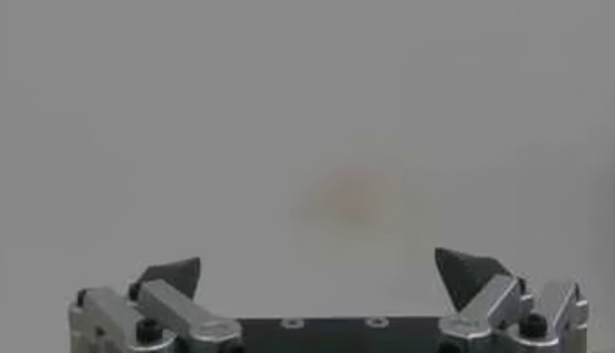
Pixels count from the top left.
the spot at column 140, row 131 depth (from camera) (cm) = 65.4
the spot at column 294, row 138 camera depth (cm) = 67.4
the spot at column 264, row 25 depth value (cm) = 67.3
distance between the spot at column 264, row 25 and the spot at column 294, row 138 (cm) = 13.8
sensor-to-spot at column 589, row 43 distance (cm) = 72.1
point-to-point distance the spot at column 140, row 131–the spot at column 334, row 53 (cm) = 24.2
